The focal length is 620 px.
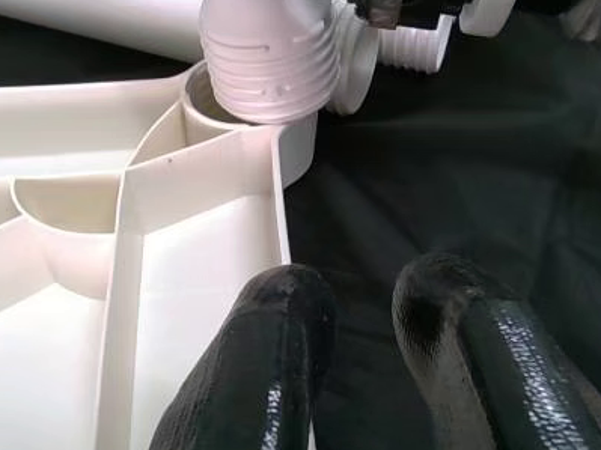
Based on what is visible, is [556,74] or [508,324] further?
[556,74]

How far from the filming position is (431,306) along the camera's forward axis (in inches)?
3.28

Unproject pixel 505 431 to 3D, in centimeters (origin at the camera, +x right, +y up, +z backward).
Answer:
(2.0, -2.0, -5.9)

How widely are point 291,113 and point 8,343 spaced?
0.395 ft

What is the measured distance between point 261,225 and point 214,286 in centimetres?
3.1

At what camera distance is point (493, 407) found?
6.2 cm

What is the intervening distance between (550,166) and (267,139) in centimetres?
13.8

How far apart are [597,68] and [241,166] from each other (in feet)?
0.737

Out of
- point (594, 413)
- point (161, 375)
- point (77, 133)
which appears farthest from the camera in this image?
point (77, 133)

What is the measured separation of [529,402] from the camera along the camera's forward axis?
0.060 metres

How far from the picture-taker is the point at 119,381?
6.71 inches

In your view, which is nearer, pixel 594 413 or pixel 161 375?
pixel 594 413

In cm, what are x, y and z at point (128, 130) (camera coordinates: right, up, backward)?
(-7.1, 3.9, -25.7)

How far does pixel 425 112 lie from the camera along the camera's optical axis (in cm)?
30.0

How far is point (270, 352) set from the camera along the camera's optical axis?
0.069 metres

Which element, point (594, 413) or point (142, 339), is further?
point (142, 339)

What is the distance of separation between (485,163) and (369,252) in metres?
0.079

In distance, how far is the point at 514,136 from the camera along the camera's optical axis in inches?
11.52

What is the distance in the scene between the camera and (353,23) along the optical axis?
24.2 centimetres

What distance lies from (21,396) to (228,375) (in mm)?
142

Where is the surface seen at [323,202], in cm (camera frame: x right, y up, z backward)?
(0.9, 0.9, -25.7)

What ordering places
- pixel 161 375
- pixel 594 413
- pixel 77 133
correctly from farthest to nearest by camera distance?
pixel 77 133, pixel 161 375, pixel 594 413

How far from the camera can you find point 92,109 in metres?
0.250
